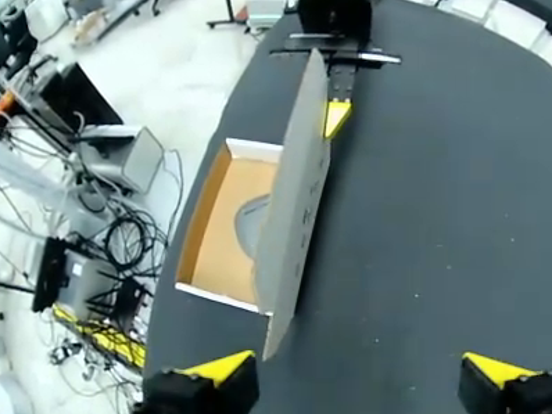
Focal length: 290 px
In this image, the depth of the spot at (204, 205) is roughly 14.7 inches.
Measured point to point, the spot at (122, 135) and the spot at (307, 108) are 43.9 inches apart.
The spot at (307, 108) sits 7.9 inches from the camera.
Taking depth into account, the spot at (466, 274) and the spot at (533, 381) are 12.6 inches apart.
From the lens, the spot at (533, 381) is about 1.8 inches away.
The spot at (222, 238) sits 14.8 inches from the camera.
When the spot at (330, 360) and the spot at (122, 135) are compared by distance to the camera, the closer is the spot at (330, 360).
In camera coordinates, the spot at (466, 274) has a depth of 12.2 inches.
